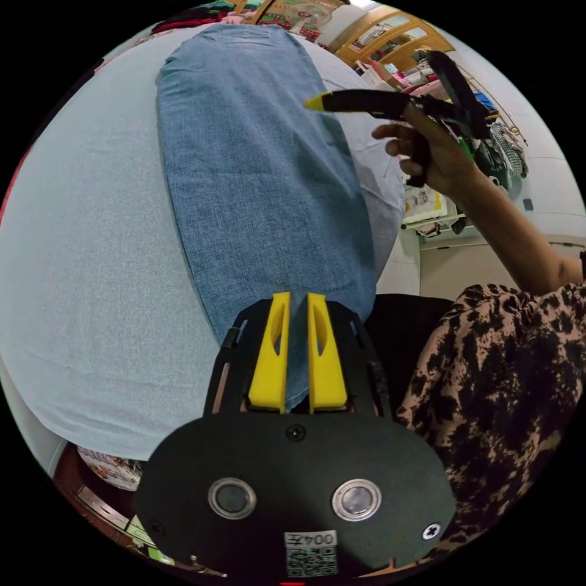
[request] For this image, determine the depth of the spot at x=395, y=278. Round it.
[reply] 54 in
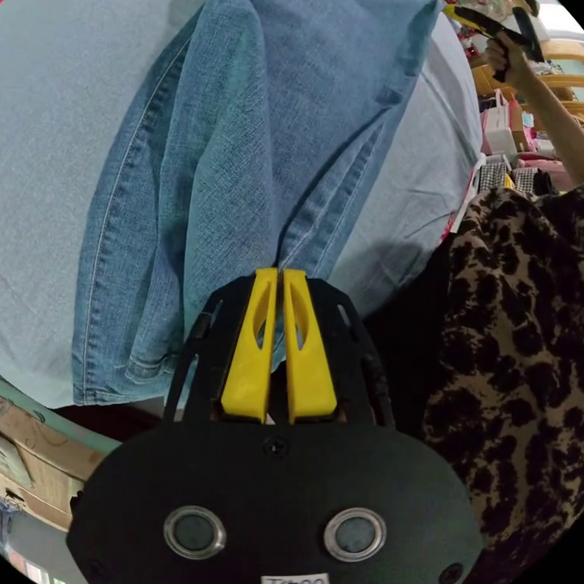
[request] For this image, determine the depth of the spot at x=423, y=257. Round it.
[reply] 10 in
